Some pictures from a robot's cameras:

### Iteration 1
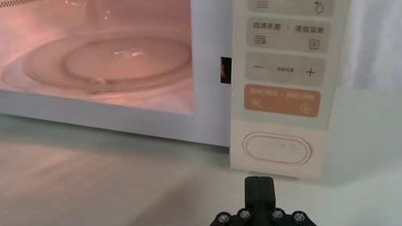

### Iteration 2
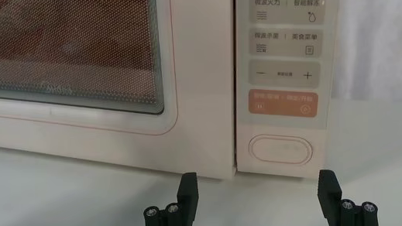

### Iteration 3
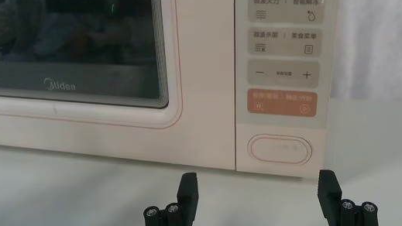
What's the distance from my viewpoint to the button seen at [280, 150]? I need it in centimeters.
27.6
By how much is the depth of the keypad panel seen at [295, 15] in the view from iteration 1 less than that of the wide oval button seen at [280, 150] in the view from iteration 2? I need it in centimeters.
6.7
